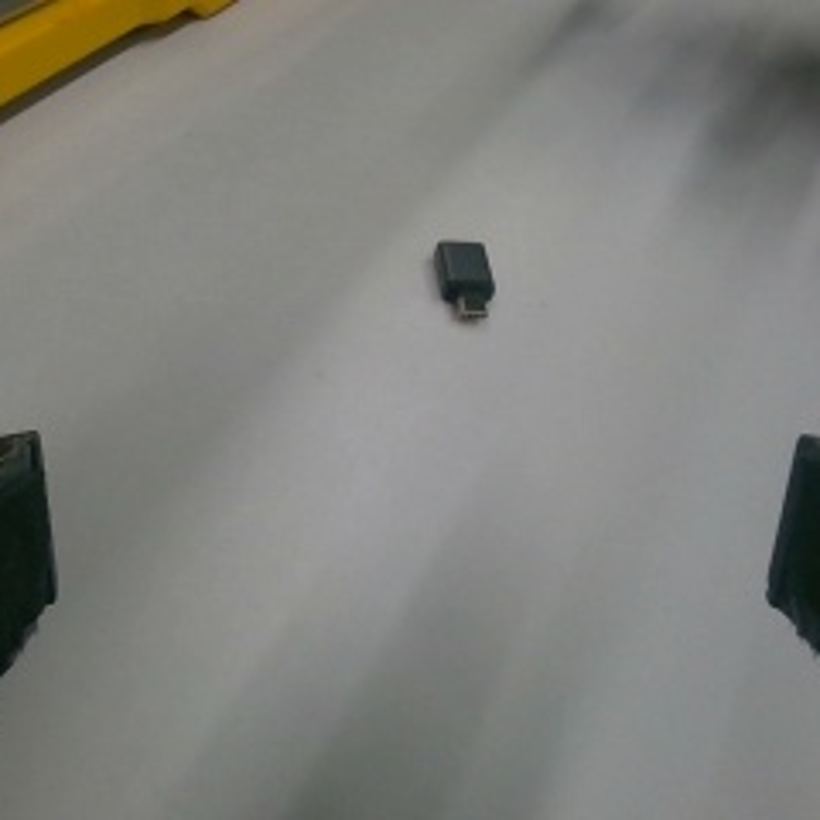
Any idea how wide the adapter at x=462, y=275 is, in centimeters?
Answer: 1.6 cm
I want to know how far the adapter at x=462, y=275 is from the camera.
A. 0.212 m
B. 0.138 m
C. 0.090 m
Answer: A.
